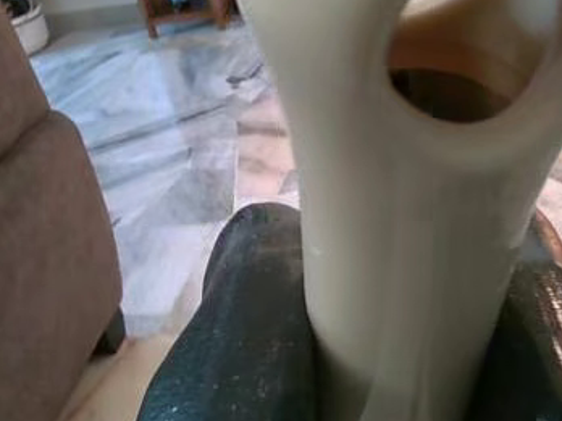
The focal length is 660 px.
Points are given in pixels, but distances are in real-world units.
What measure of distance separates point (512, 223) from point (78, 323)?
1.014 meters

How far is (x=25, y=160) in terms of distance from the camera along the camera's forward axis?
2.954 feet

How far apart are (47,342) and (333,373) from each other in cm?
93.1

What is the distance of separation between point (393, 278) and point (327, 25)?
2.3 centimetres

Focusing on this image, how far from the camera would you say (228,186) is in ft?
5.154

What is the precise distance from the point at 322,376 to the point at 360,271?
19 millimetres

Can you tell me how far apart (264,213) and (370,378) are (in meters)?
0.033

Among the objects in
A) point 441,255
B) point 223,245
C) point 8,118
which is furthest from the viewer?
point 8,118

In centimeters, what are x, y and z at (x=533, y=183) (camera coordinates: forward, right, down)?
(5.9, 2.3, -0.3)

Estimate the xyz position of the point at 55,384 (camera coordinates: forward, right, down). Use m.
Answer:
(0.969, -0.318, 0.247)

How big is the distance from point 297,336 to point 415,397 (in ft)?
0.048

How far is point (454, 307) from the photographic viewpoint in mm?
62

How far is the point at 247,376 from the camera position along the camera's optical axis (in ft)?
0.204

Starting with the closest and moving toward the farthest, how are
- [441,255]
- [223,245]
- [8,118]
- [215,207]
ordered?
[441,255] → [223,245] → [8,118] → [215,207]

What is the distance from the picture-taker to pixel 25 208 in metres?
0.885

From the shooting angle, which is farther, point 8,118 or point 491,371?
point 8,118

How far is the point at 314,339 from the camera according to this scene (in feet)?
0.236

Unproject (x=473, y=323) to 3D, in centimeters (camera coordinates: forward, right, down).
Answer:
(6.5, 1.9, 1.1)

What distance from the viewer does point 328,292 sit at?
0.065 meters

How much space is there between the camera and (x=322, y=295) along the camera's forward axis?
0.220 feet

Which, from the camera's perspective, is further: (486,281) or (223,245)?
(223,245)

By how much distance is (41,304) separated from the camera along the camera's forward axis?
91.4cm
